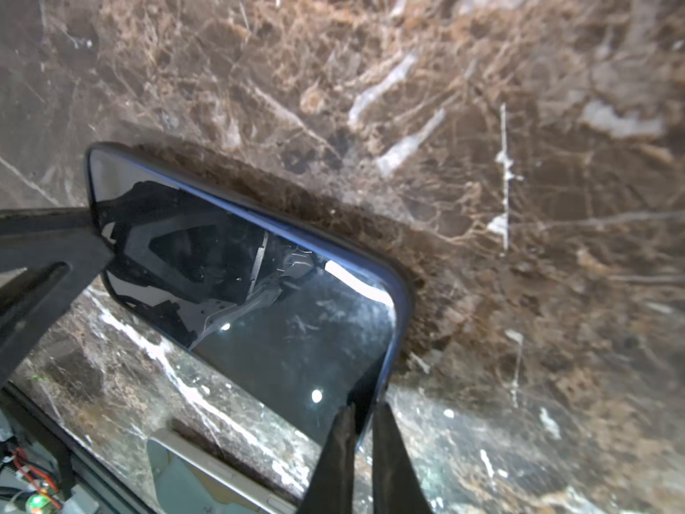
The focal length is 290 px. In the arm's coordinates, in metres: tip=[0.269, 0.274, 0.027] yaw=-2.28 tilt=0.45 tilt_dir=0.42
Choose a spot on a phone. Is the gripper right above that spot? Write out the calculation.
Phone: at (197, 484)
Going straight down, the gripper lands at: (378, 384)
Offset right in the picture ≈ -0.106 m
Offset up in the picture ≈ -0.090 m
Picture right, in the arm's axes = (cos(yaw), sin(yaw)) = (cos(-2.28), sin(-2.28)) = (-0.651, -0.759)
Picture up, in the arm's axes = (-sin(yaw), cos(yaw)) = (0.759, -0.651)
Move = offset right × picture right + offset up × picture up = -0.106 × (-0.651, -0.759) + (-0.090) × (0.759, -0.651) = (0.001, 0.139) m
Goal = tip + move = (0.269, 0.274) + (0.001, 0.139) = (0.270, 0.413) m
Distance to move = √(0.001² + 0.139²) = 0.139 m
Lined up (within 0.02 m)? 0.139 ≥ 0.02, so no
